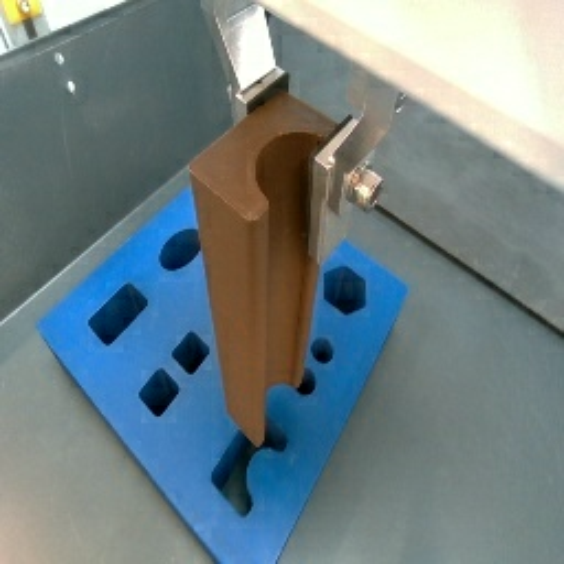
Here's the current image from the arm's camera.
in the picture how much farther away the spot at pixel column 454, row 201 is than the spot at pixel column 309, row 366
4.7 inches
Which is nearer to the camera, would you say: the spot at pixel column 60, row 36 or the spot at pixel column 324, row 190?
the spot at pixel column 324, row 190
At what distance from the camera does the spot at pixel column 212, row 254 appear?
4.9 inches
What distance is the spot at pixel column 190, row 441 from the camera at?
9.4 inches
Depth of the spot at pixel column 549, row 137 from the viewer?
2.4 inches
The spot at pixel column 60, row 36 is how far from the spot at pixel column 549, row 137?
14.9 inches
